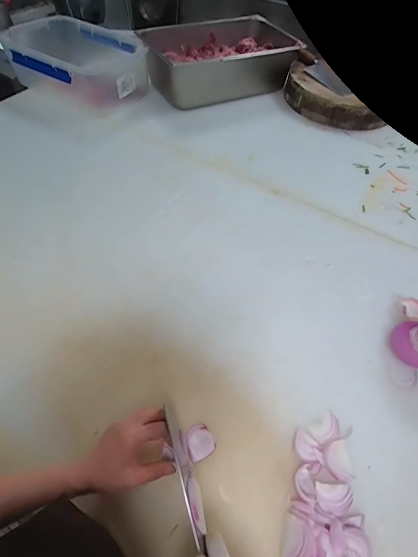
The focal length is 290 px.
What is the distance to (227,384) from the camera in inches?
19.66

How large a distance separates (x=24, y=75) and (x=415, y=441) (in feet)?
4.487

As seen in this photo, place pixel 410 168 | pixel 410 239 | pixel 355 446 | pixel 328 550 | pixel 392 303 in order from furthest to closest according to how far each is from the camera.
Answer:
pixel 410 168 > pixel 410 239 > pixel 392 303 > pixel 355 446 > pixel 328 550

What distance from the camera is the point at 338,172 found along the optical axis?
2.692 feet

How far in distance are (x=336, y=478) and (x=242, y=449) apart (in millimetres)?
139

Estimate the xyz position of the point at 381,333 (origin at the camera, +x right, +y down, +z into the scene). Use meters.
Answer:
(0.326, 0.104, 0.546)

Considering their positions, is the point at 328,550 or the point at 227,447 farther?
the point at 227,447

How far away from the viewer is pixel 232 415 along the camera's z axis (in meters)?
0.473

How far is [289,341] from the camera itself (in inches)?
21.32

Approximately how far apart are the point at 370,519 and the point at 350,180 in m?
0.752

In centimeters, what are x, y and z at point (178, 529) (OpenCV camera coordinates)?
(-4.1, 33.6, 38.7)

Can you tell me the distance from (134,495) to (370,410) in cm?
38.5

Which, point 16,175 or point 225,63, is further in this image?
point 16,175

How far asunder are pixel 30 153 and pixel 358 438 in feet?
3.948

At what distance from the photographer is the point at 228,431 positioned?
1.514ft

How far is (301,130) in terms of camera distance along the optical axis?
3.060 ft

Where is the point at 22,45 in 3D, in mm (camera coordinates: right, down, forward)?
(-654, -820, 1014)

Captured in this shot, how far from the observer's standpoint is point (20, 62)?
0.884 m

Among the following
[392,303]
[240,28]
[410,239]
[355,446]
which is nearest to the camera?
[355,446]

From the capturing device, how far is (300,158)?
84.1 centimetres

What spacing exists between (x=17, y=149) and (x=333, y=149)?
3.339ft

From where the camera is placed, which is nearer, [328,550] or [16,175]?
[328,550]

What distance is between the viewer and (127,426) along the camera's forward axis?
37.8 centimetres
